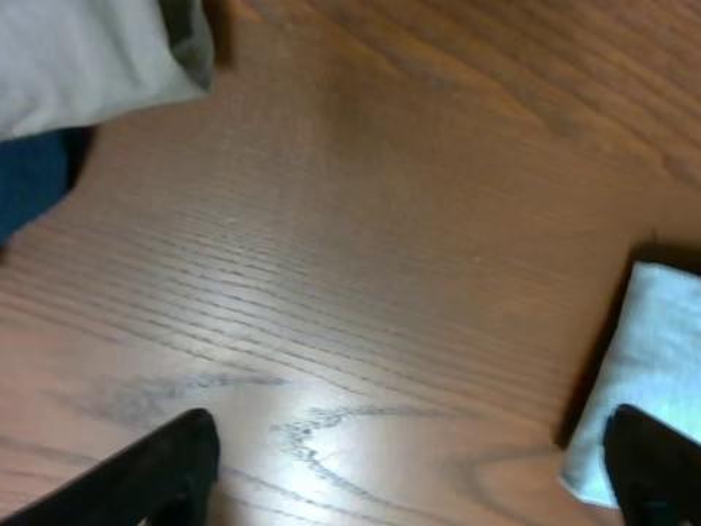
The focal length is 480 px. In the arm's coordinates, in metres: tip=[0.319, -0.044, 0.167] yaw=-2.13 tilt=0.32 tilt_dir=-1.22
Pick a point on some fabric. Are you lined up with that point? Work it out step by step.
Fabric: pixel (56, 65)
Going straight down, the gripper lands at: (347, 260)
Offset right in the image ~ -0.106 m
Offset up in the image ~ 0.086 m
Image right, in the arm's axes = (cos(yaw), sin(yaw)) = (cos(-2.13), sin(-2.13)) = (-0.531, -0.848)
Image up, in the arm's axes = (-sin(yaw), cos(yaw)) = (0.848, -0.531)
Move = offset right * image right + offset up * image up = -0.106 * (-0.531, -0.848) + 0.086 * (0.848, -0.531) = (0.129, 0.044) m
Target = tip + move = (0.319, -0.044) + (0.129, 0.044) = (0.448, 0.000) m
Distance to move = sqrt(0.129**2 + 0.044**2) = 0.136 m
Lined up (within 0.02 m)? 0.136 >= 0.02, so no
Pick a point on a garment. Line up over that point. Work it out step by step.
Garment: pixel (8, 177)
Going straight down, the gripper lands at: (347, 260)
Offset right in the image ~ -0.145 m
Offset up in the image ~ 0.046 m
Image right, in the arm's axes = (cos(yaw), sin(yaw)) = (cos(-2.13), sin(-2.13)) = (-0.531, -0.848)
Image up, in the arm's axes = (-sin(yaw), cos(yaw)) = (0.848, -0.531)
Move = offset right * image right + offset up * image up = -0.145 * (-0.531, -0.848) + 0.046 * (0.848, -0.531) = (0.116, 0.099) m
Target = tip + move = (0.319, -0.044) + (0.116, 0.099) = (0.435, 0.055) m
Distance to move = sqrt(0.116**2 + 0.099**2) = 0.153 m
Lined up before the move (within 0.02 m)? 0.153 >= 0.02, so no
